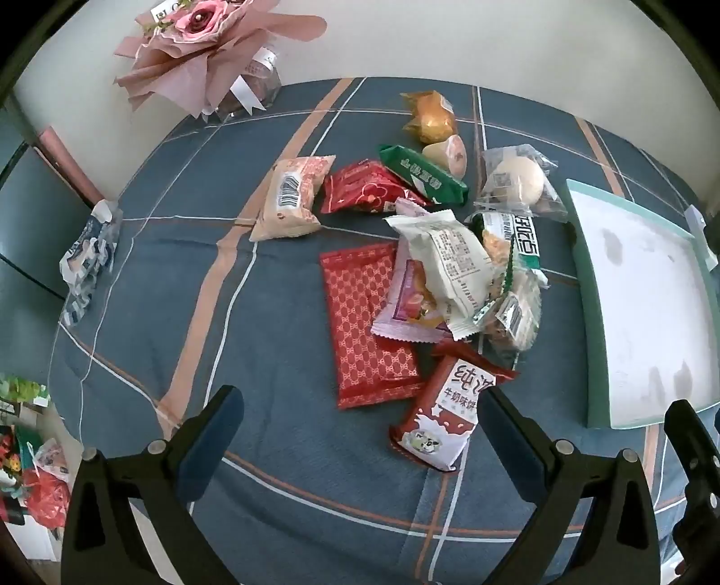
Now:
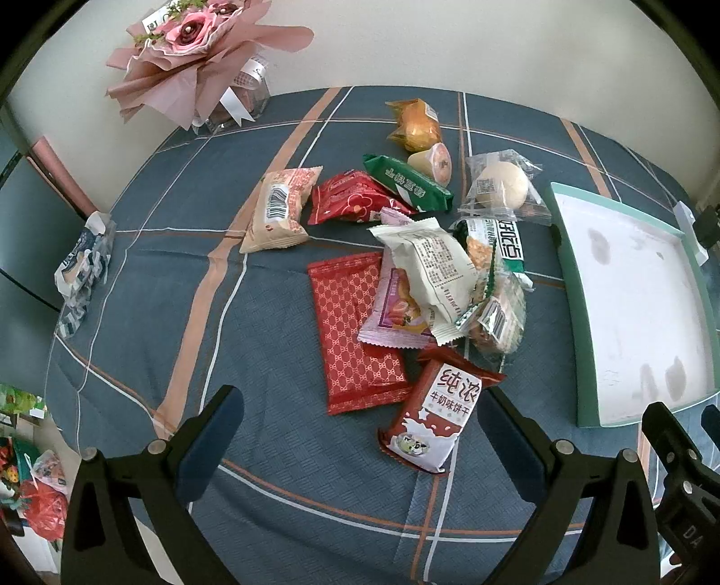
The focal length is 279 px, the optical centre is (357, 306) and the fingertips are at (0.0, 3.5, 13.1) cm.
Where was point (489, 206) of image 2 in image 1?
[505, 200]
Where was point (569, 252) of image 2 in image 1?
[583, 250]
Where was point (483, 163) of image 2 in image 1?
[499, 157]
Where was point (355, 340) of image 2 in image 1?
[368, 333]
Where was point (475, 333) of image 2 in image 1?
[491, 329]
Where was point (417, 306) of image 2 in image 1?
[434, 300]
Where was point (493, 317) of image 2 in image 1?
[510, 312]
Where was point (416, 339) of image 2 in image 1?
[430, 333]
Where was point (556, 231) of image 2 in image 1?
[571, 228]
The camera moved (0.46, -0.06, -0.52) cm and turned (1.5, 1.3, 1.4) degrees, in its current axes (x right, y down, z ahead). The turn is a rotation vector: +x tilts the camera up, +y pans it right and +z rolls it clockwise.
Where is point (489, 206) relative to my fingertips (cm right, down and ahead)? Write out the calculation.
Match in image 1: (505, 200)
Lens distortion: too large to triangulate
Estimated depth: about 20.8 cm
Right of the camera: about 11.3 cm
Down from the camera: about -8.6 cm
From the fingertips = (right, down, depth) - fingertips = (11.3, -8.6, 20.8) - (0.0, 3.5, 13.1) = (11.3, -12.1, 7.7) cm
If I closed now, would that point be between the fingertips? no
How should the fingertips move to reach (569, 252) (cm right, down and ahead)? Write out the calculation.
Match in image 1: (583, 250)
Lens distortion: too large to triangulate
Estimated depth: about 18.3 cm
Right of the camera: about 18.0 cm
Down from the camera: about -4.6 cm
From the fingertips = (right, down, depth) - fingertips = (18.0, -4.6, 18.3) - (0.0, 3.5, 13.1) = (18.0, -8.1, 5.2) cm
If I closed now, would that point be between the fingertips? no
